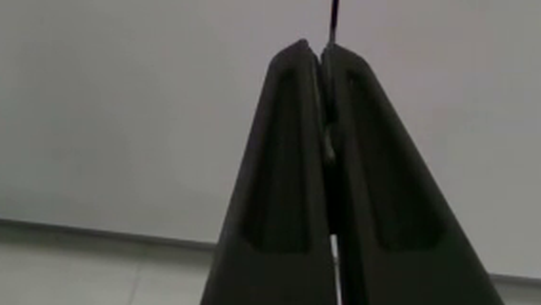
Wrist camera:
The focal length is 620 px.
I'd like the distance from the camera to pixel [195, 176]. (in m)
It's about 0.627m away.
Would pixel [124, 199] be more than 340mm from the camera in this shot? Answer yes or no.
Yes
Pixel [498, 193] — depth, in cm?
58.6cm, roughly.
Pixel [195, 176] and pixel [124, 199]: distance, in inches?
Estimated: 4.1in.
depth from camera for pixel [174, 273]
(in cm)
About 76.6cm.
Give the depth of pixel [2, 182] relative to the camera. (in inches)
That's 26.9in.
